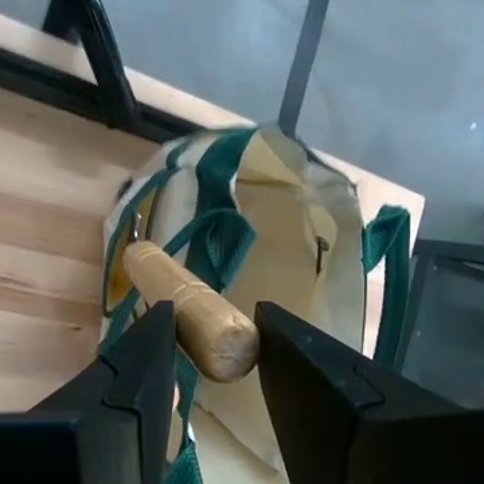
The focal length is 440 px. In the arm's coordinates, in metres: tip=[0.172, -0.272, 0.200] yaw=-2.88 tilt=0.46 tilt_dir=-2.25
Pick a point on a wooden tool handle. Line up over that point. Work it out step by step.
Wooden tool handle: at (218, 334)
Where the gripper would land: (222, 316)
Error right in the image ≈ -0.008 m
Error up in the image ≈ 0.000 m
Image right, in the arm's axes = (cos(yaw), sin(yaw)) = (cos(-2.88), sin(-2.88)) = (-0.966, -0.259)
Image up, in the arm's axes = (-sin(yaw), cos(yaw)) = (0.259, -0.966)
Move = error right × image right + error up × image up = -0.008 × (-0.966, -0.259) + 0.000 × (0.259, -0.966) = (0.008, 0.002) m
Target = tip + move = (0.172, -0.272) + (0.008, 0.002) = (0.180, -0.270) m
Distance to move = √(0.008² + 0.002²) = 0.008 m
Already lined up (within 0.02 m)? 0.008 < 0.02, so yes
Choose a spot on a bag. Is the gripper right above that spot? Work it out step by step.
Bag: at (227, 230)
Where the gripper would land: (222, 316)
Error right in the image ≈ 0.031 m
Error up in the image ≈ 0.018 m
Image right, in the arm's axes = (cos(yaw), sin(yaw)) = (cos(-2.88), sin(-2.88)) = (-0.966, -0.259)
Image up, in the arm's axes = (-sin(yaw), cos(yaw)) = (0.259, -0.966)
Move = error right × image right + error up × image up = 0.031 × (-0.966, -0.259) + 0.018 × (0.259, -0.966) = (-0.025, -0.025) m
Target = tip + move = (0.172, -0.272) + (-0.025, -0.025) = (0.147, -0.297) m
Distance to move = √((-0.025)² + (-0.025)²) = 0.035 m
Lined up (within 0.02 m)? 0.035 ≥ 0.02, so no
